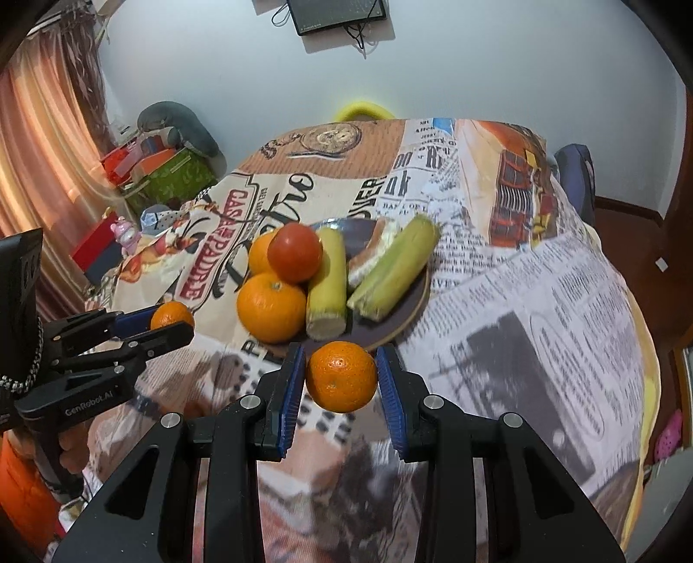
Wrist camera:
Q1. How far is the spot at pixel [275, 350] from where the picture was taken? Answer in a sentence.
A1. The camera is separated from the spot at pixel [275, 350] by 220 mm.

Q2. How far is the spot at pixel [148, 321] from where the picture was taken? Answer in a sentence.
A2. The camera is separated from the spot at pixel [148, 321] by 175 mm.

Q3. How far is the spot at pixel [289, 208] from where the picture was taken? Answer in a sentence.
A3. The camera is separated from the spot at pixel [289, 208] by 403 mm.

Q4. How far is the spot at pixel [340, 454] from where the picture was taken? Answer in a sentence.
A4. The camera is separated from the spot at pixel [340, 454] by 167 mm.

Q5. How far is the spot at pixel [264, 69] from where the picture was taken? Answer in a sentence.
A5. The camera is separated from the spot at pixel [264, 69] by 964 mm.

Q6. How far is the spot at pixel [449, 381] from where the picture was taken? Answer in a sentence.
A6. The camera is separated from the spot at pixel [449, 381] by 190 mm.

